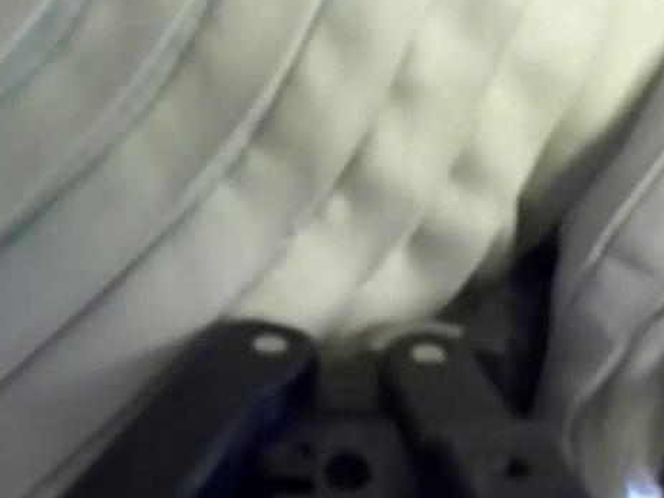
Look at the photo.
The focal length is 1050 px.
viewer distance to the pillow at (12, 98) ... 13.6 cm
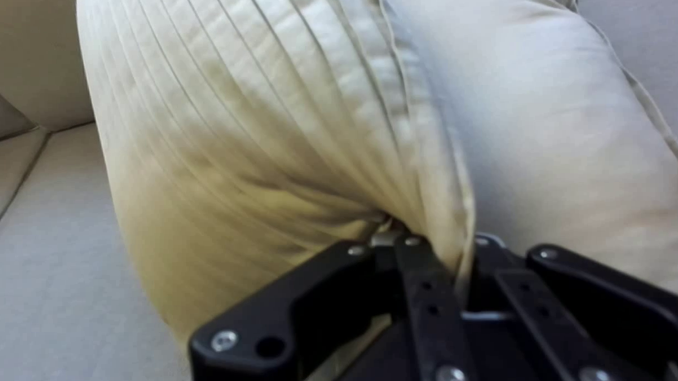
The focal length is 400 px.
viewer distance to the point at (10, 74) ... 73.6 cm
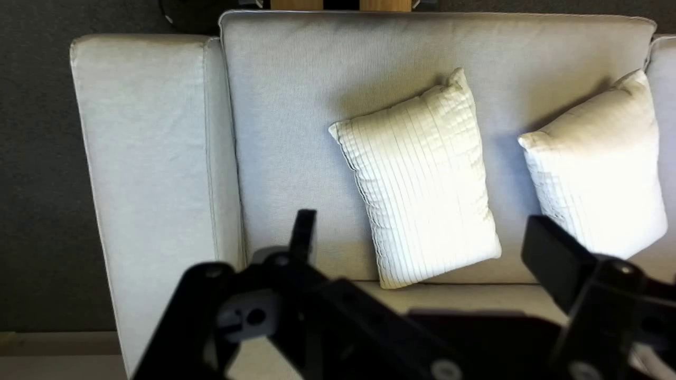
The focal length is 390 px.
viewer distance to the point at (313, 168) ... 86.0 cm
